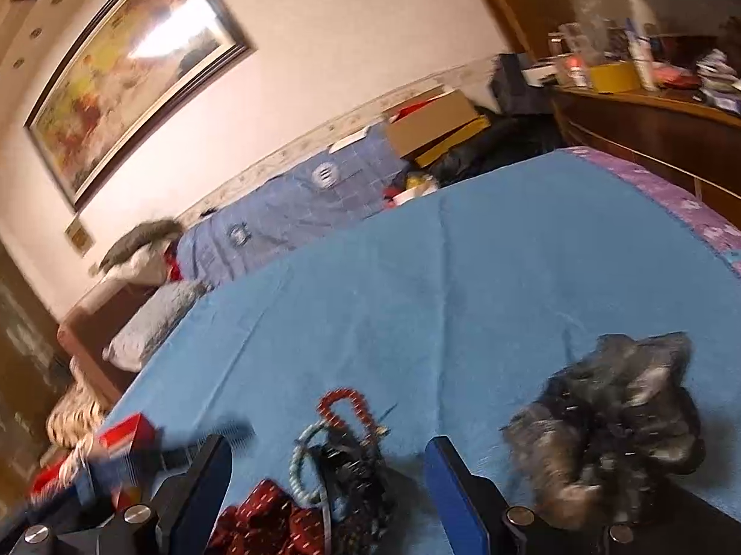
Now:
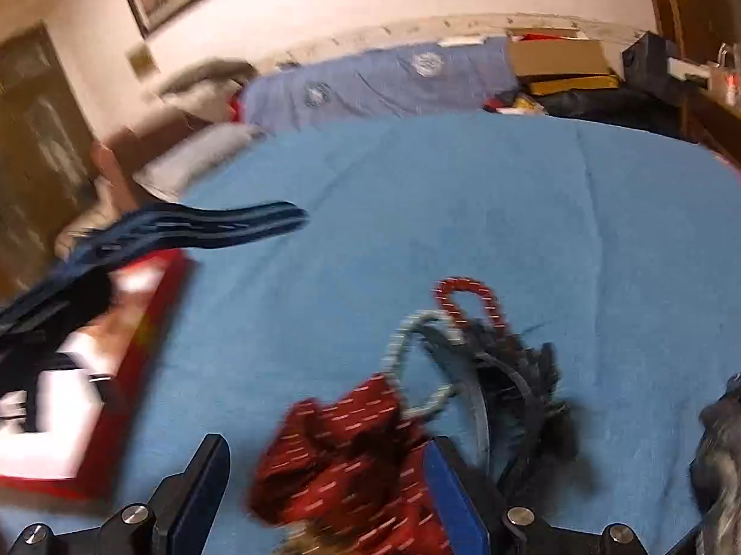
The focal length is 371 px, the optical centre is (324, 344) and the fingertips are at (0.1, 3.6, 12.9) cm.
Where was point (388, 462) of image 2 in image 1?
[275, 531]
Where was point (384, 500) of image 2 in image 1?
[273, 554]
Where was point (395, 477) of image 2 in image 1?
[282, 540]
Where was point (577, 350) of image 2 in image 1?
[422, 416]
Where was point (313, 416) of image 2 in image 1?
[232, 514]
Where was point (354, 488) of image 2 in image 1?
[248, 547]
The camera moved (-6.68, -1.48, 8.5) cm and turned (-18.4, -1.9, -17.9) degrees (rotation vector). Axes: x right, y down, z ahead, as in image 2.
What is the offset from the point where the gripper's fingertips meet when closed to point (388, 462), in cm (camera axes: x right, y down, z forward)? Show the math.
Match in image 1: (275, 531)
Lens distortion: too large to triangulate
Estimated depth: about 12.6 cm
Right of the camera: about 2.3 cm
Down from the camera: about 4.2 cm
From the fingertips = (right, down, depth) - fingertips = (2.3, 4.2, 12.6) - (0.1, 3.6, 12.9) = (2.2, 0.6, -0.3) cm
Between the fingers? maybe
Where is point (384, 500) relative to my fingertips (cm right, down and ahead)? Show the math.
Match in image 1: (273, 554)
Lens distortion: too large to triangulate
Estimated depth: about 11.7 cm
Right of the camera: about 2.0 cm
Down from the camera: about 5.3 cm
From the fingertips = (right, down, depth) - fingertips = (2.0, 5.3, 11.7) - (0.1, 3.6, 12.9) = (1.9, 1.7, -1.2) cm
Between the fingers? maybe
